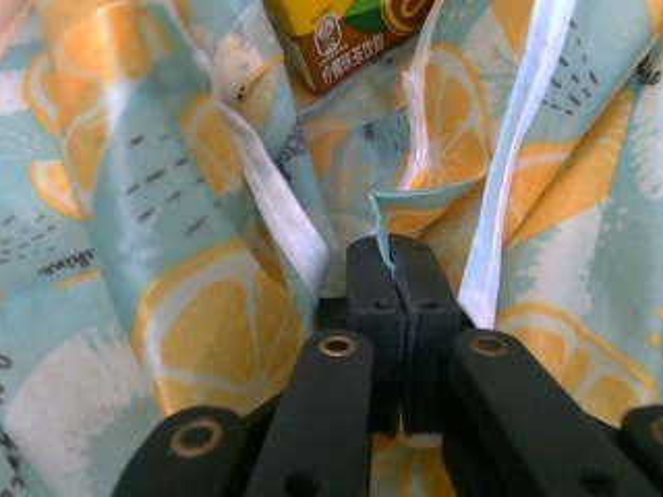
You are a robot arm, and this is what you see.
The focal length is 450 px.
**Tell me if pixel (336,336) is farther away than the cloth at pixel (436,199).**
No.

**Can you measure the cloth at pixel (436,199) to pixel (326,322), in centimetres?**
Best guess: 3.6 cm.

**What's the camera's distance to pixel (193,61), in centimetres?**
9.1 cm, roughly.

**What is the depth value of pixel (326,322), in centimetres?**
9.1 cm or so.

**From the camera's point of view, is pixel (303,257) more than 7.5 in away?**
No.

